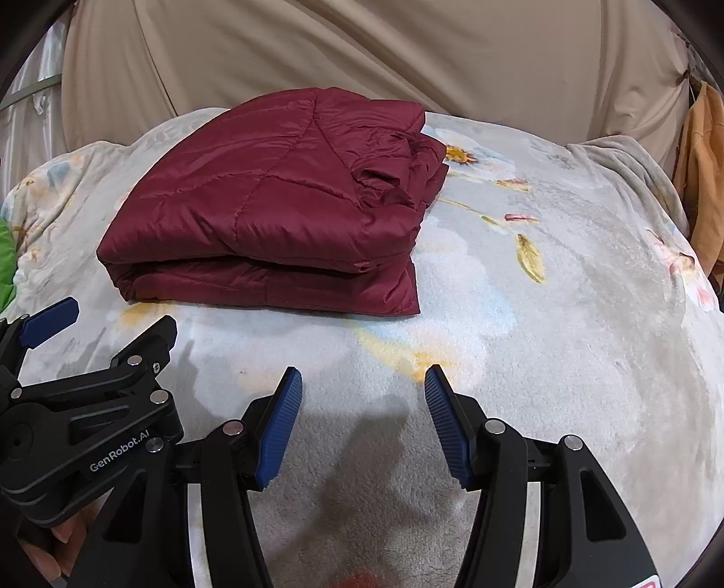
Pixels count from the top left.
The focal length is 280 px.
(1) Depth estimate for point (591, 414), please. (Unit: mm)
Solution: 115 mm
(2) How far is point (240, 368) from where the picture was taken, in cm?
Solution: 13.8 cm
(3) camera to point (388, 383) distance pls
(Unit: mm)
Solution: 136 mm
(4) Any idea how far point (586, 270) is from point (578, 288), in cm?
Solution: 4.0 cm
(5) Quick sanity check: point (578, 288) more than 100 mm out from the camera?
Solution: yes
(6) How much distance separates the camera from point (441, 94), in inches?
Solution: 16.1 in
